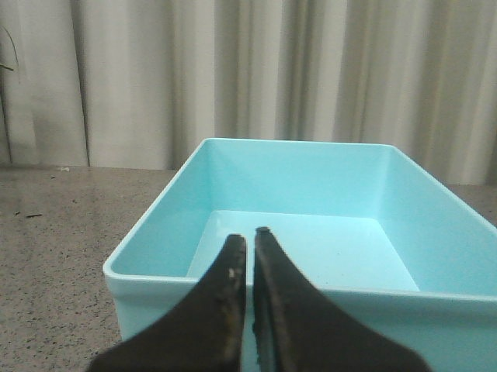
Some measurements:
find the forward offset of the large light turquoise-blue rectangular box at pixel (380,236) from the fingertips along the approach axis
Give it in cm.
approx. 28.8 centimeters
Does the end effector need a leftward or rightward shift to align with the large light turquoise-blue rectangular box at pixel (380,236)?
right
